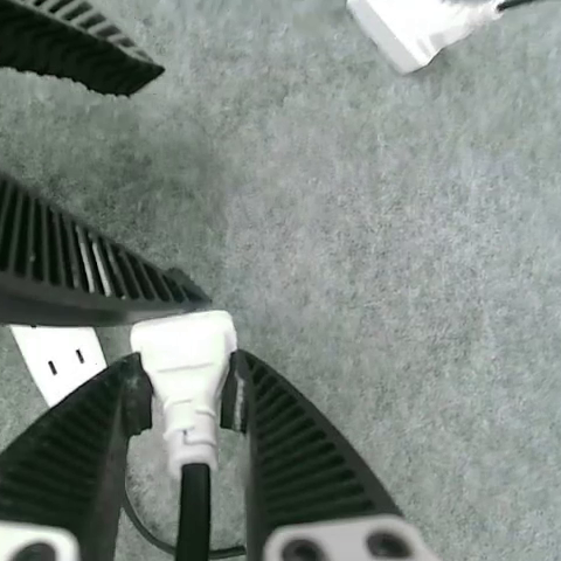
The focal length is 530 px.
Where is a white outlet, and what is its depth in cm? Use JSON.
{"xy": [64, 357], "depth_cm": 21.6}
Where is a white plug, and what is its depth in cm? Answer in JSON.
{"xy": [410, 29], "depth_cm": 25.3}
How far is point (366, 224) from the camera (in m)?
0.28
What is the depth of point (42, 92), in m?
0.22
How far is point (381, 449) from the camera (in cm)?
29.7
